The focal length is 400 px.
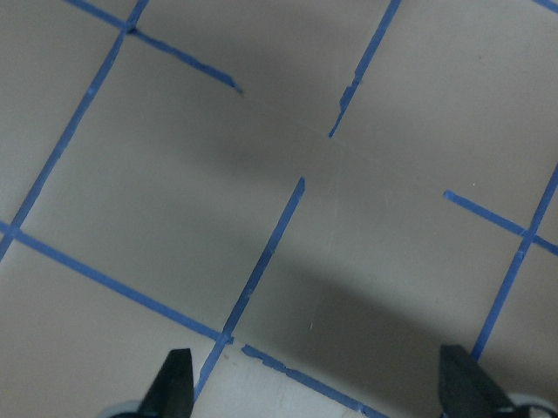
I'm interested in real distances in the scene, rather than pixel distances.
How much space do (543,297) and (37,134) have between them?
0.56 meters

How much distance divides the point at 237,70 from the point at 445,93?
0.730 ft

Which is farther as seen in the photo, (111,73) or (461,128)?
(461,128)

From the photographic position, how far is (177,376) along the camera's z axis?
12.5 cm

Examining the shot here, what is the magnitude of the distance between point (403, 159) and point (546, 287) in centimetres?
21.1

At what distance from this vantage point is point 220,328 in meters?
0.41

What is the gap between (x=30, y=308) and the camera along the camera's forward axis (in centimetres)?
39.5

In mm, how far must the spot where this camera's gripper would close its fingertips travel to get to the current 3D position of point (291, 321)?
260

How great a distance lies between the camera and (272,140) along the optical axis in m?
0.42

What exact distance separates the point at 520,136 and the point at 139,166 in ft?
1.33

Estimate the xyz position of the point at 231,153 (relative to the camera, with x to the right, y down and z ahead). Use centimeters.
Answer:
(-5.3, -5.6, 41.3)

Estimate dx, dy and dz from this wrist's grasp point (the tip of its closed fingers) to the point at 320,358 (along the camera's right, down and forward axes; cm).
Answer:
(2.7, 9.6, 25.5)

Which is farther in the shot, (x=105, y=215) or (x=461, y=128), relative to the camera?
(x=461, y=128)

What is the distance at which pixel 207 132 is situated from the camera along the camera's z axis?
41.2 centimetres

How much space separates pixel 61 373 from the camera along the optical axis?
0.40 m

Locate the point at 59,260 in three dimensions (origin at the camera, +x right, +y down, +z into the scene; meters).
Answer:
(-0.220, 0.052, 0.398)

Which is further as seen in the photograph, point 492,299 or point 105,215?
point 492,299

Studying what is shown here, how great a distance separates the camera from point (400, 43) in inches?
16.96

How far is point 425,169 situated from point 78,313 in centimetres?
38.3

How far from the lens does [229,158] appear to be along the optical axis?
0.41m

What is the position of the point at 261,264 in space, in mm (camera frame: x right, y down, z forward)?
(-21, 58, 413)

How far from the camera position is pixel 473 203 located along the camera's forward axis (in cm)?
43.2

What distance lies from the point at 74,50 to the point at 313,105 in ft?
0.81

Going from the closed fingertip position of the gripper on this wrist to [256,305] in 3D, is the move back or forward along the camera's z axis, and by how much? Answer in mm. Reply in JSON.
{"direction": "forward", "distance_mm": 251}

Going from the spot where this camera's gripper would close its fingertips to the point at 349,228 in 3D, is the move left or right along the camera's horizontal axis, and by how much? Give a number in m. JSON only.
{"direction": "right", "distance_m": 0.057}
